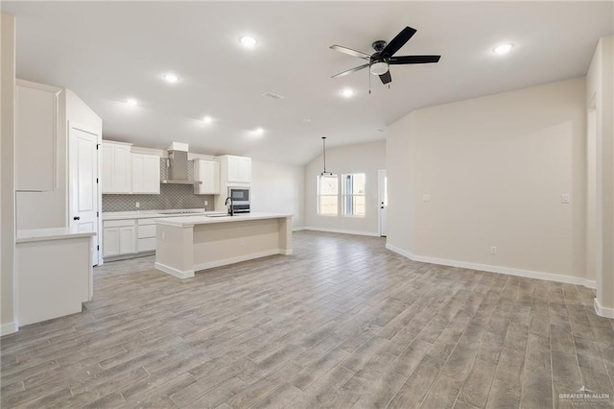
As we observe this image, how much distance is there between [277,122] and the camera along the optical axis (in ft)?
20.9

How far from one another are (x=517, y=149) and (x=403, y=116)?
2163 millimetres

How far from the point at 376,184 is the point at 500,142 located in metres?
4.45

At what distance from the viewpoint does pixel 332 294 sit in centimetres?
362

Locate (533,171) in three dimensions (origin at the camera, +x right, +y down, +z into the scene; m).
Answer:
(3.55, -0.52, 4.33)

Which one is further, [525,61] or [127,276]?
[127,276]

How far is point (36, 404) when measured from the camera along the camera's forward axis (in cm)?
169

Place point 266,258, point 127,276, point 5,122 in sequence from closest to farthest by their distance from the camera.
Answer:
1. point 5,122
2. point 127,276
3. point 266,258

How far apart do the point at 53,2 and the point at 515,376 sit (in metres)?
4.77

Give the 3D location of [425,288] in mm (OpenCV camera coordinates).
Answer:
(1648, 1168, 3844)

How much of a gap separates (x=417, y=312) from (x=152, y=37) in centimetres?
411

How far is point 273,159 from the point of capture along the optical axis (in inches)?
379

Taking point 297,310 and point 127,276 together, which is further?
point 127,276

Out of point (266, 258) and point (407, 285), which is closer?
point (407, 285)

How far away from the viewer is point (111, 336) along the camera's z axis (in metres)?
2.53

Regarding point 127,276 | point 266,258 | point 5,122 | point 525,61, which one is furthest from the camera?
point 266,258

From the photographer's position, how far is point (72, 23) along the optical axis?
2682mm

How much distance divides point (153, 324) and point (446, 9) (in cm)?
408

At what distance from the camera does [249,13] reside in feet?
8.34

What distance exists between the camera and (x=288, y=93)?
4.56 meters

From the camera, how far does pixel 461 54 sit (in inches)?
129

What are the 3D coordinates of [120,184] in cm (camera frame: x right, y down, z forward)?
(-405, -43, 600)

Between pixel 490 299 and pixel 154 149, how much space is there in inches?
296
